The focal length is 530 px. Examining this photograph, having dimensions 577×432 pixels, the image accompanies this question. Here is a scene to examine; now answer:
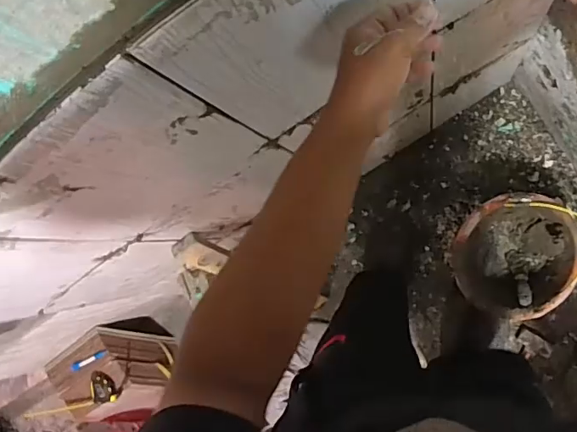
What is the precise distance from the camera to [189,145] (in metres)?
0.547

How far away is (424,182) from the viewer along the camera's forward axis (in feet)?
4.317

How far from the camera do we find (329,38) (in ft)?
1.597

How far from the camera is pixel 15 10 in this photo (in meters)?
0.261

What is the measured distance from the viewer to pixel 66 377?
1261 millimetres

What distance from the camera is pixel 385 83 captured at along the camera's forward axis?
362 mm

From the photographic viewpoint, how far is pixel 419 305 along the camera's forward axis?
130.6 centimetres

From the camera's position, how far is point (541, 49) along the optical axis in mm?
968

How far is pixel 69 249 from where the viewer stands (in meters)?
0.627
